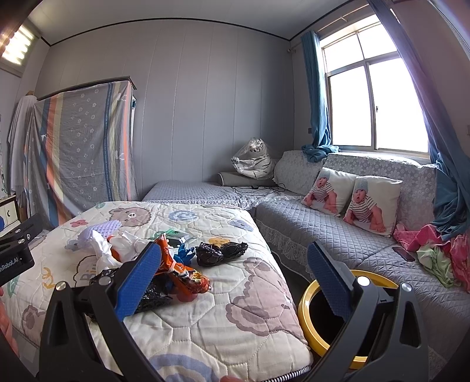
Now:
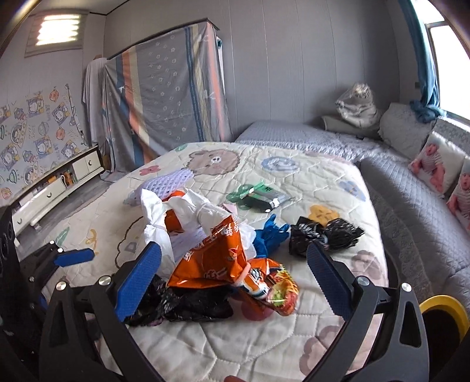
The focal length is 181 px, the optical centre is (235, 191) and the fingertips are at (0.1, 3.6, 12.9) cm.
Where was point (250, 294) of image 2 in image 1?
[179, 276]
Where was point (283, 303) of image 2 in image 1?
[200, 281]
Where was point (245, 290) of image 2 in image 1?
[176, 273]
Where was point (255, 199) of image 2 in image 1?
[168, 238]
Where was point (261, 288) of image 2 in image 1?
[184, 272]
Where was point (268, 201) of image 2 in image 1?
[178, 239]
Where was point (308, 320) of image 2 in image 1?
[222, 296]
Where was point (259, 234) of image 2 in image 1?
[176, 255]
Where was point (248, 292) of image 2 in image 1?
[178, 274]
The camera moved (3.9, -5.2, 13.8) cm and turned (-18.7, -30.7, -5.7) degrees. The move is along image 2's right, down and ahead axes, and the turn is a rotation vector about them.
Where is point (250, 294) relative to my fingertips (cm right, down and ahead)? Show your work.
Match in image 1: (179, 276)
Lens distortion: significant, but it mostly cancels in the depth
Without the rotation = (179, 276) rotated by (18.7, 30.7, 5.7) degrees = (275, 209)
Shift in y = 209 - 294 = -85 px
Pixels from centre = 209 - 191 = 18 px
Depth = (focal length × move down - pixels from centre × move ahead) / shift = (181 × (-5.2) - 18 × 13.8) / (-85) = (-941.2 - 248.4) / (-85) = -1189.6 / (-85) = 14.0 cm
Right of the camera ≈ 1.3 cm
Down from the camera ≈ 9.1 cm
Offset = (right, down, depth) - fingertips = (1.3, 9.1, 14.0) - (0.1, 3.6, 12.9) = (1.2, 5.5, 1.1) cm
Between the fingers? no
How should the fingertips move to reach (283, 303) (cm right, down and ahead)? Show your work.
Match in image 1: (200, 281)
Lens distortion: significant, but it mostly cancels in the depth
Without the rotation = (200, 281) rotated by (18.7, 30.7, 5.7) degrees = (294, 217)
Shift in y = 217 - 303 = -86 px
Pixels from centre = 217 - 191 = 26 px
Depth = (focal length × move down - pixels from centre × move ahead) / shift = (181 × (-5.2) - 26 × 13.8) / (-86) = (-941.2 - 358.8) / (-86) = -1300 / (-86) = 15.1 cm
Right of the camera ≈ 4.8 cm
Down from the camera ≈ 11.3 cm
Offset = (right, down, depth) - fingertips = (4.8, 11.3, 15.1) - (0.1, 3.6, 12.9) = (4.7, 7.7, 2.2) cm
Between the fingers? no
